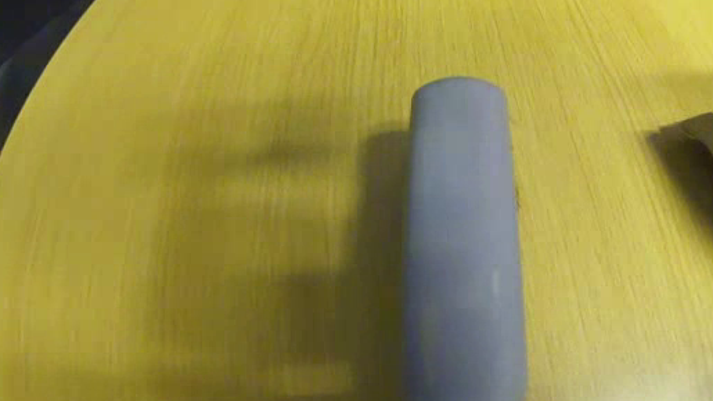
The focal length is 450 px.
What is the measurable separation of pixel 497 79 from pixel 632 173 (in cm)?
7.8

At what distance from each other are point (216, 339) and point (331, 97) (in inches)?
5.08

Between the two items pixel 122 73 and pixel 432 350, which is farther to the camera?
pixel 122 73

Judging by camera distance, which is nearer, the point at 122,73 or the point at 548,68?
the point at 548,68

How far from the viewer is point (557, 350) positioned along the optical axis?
0.134 metres

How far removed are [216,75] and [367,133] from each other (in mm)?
103

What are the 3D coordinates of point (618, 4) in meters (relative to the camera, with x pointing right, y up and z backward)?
(0.140, 0.131, -0.197)

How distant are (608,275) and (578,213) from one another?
0.099 feet

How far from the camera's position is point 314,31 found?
8.94 inches

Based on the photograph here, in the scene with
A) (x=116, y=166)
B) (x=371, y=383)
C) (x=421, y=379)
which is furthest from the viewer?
(x=116, y=166)

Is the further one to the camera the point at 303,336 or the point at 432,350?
the point at 303,336

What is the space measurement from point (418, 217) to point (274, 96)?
0.122 m

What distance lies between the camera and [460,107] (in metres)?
0.140

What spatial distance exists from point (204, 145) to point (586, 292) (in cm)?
18.4

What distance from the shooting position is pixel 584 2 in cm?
20.1

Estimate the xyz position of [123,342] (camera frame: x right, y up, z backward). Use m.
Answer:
(-0.110, -0.069, -0.172)

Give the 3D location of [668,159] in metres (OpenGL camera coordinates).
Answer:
(0.131, 0.022, -0.154)

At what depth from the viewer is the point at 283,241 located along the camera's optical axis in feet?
0.575

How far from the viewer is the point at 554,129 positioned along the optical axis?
17.2 cm

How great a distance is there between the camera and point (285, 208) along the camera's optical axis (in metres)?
0.182

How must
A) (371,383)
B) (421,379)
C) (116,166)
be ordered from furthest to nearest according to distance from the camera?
(116,166) > (371,383) > (421,379)

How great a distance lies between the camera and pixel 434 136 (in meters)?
0.137

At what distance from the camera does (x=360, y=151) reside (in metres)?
0.187
